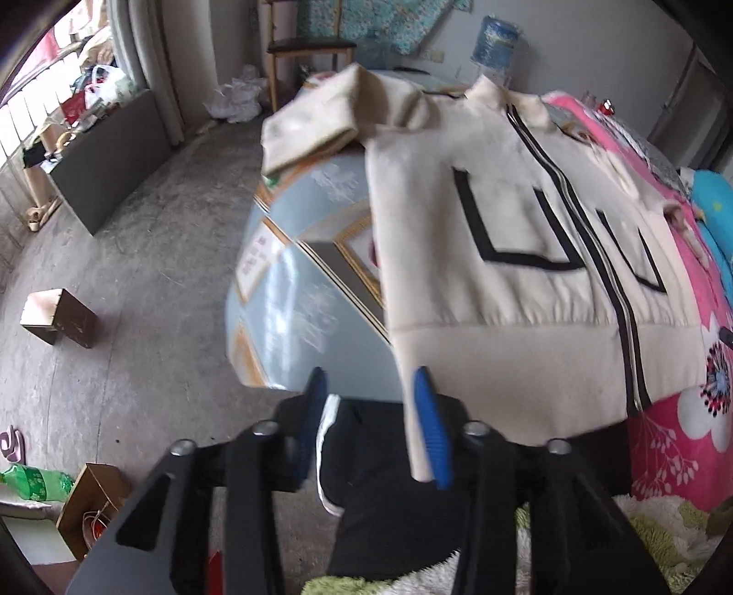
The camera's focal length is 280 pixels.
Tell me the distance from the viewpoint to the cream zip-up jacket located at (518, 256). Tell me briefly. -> 204 millimeters, roughly.
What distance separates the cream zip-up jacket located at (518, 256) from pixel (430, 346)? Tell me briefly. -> Estimated: 116 millimeters.
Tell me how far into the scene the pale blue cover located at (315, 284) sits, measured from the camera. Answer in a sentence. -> I'd say 190 millimeters.
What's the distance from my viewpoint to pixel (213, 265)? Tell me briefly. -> 743 millimeters from the camera.
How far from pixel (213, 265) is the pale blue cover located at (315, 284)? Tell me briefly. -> Roughly 704 millimeters.
